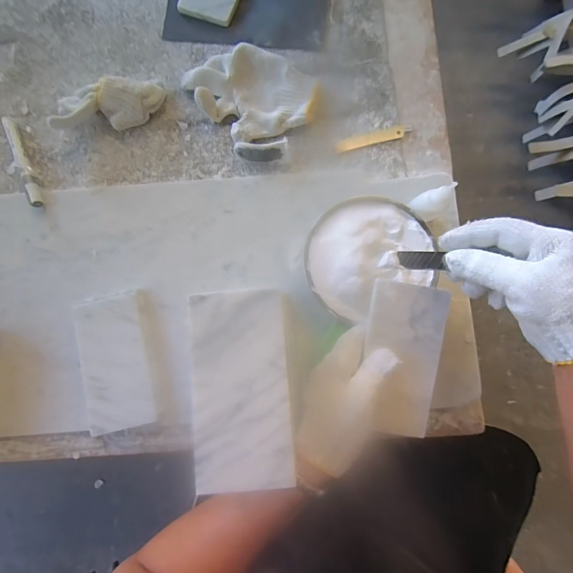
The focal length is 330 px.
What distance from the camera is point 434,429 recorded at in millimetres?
392

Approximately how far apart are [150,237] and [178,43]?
0.285m

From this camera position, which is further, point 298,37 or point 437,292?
point 298,37

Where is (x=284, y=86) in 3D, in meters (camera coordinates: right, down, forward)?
(-0.003, -0.269, 0.439)

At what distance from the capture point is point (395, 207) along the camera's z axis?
37.6 centimetres

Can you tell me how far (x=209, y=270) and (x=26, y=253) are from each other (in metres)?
0.232

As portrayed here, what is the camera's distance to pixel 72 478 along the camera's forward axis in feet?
3.492

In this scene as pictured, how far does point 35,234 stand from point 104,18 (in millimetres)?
328

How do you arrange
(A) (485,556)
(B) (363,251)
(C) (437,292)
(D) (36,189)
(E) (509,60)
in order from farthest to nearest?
(E) (509,60) → (A) (485,556) → (D) (36,189) → (B) (363,251) → (C) (437,292)

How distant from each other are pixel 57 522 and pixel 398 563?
115.5 cm

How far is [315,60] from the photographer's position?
451 mm

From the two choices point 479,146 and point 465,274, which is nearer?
point 465,274

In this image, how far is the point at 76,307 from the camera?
0.388 m

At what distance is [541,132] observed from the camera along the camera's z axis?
3.977ft

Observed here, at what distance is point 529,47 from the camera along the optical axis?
3.914 ft

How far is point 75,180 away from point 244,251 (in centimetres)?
25.3

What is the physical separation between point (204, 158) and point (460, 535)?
0.637 m

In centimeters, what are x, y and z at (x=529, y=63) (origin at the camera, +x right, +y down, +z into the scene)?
(91.9, -84.6, 123.3)

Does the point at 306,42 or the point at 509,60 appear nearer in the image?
the point at 306,42

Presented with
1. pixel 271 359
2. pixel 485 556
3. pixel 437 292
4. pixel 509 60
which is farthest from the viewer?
pixel 509 60

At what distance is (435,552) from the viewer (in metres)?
0.443

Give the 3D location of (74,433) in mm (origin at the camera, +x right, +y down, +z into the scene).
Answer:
(-254, 176, 390)

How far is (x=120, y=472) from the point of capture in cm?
108.4
